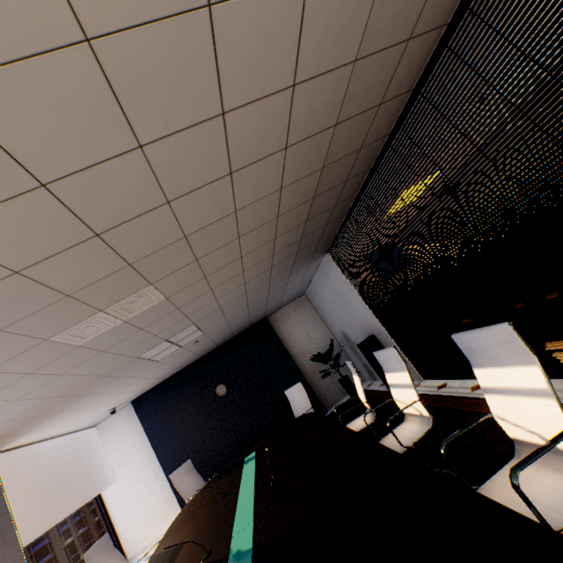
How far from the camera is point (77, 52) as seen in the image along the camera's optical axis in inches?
41.3

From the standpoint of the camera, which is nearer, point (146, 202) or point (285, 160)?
point (146, 202)

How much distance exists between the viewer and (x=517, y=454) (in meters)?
1.67

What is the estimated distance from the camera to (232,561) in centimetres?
194

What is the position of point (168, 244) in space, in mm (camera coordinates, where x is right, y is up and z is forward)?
(-961, 318, 2393)

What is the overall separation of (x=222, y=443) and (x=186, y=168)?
6995mm

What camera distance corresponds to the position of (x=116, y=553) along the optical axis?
3406mm

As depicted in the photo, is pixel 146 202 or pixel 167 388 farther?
pixel 167 388

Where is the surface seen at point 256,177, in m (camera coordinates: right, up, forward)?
(-0.21, 0.86, 2.32)

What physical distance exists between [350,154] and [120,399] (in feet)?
22.0

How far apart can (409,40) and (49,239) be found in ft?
9.00

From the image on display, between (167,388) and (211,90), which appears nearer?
(211,90)

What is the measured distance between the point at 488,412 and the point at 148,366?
523 cm

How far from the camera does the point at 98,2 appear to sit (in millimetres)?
974

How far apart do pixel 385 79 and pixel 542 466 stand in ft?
9.02

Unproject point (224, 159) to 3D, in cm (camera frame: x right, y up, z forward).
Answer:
(-39, 84, 195)

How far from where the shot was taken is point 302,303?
8.48 m

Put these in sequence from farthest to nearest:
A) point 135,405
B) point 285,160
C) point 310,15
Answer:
point 135,405, point 285,160, point 310,15

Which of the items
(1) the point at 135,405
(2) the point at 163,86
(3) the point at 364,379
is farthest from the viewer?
(3) the point at 364,379

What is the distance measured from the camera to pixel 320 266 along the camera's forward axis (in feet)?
21.1

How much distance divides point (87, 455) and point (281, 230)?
747 centimetres

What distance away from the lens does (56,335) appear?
257 cm

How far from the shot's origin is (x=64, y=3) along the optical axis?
0.93 m
